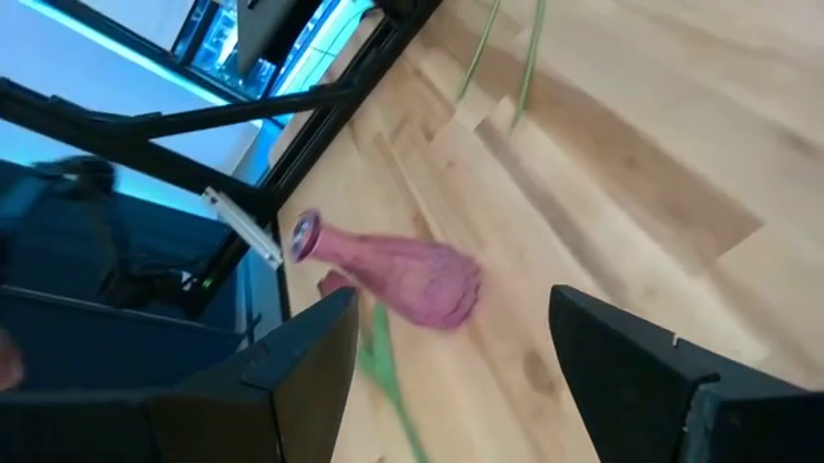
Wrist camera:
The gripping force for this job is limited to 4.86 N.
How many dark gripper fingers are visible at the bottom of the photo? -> Two dark gripper fingers are visible.
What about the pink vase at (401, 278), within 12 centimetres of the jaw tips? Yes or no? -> No
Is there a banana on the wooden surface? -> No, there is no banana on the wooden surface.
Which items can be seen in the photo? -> Pink vase, green stems, wooden surface, black frame, dark gripper fingers.
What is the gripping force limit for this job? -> The gripping force limit is 4.86 N.
